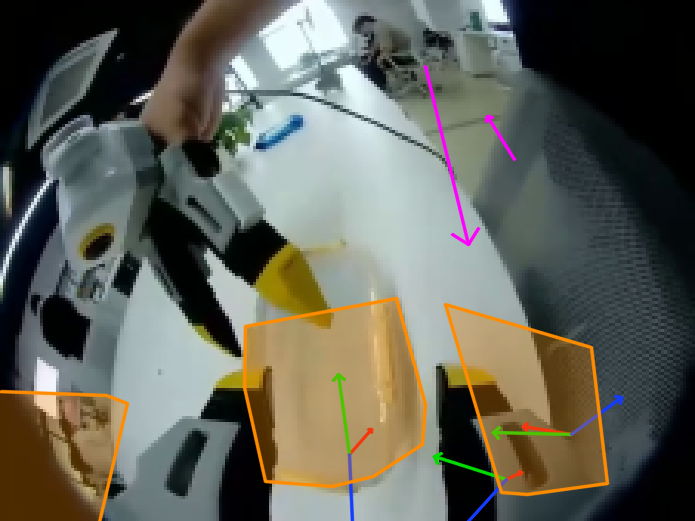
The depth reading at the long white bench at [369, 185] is 331 mm.
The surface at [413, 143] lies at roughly 352 mm from the camera.
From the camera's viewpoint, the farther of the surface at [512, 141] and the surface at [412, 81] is the surface at [412, 81].
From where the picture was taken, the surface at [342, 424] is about 170 mm away.
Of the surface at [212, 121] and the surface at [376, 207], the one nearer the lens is the surface at [212, 121].
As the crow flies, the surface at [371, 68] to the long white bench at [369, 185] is 2834 mm.
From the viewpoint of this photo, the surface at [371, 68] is 2077 mm away.
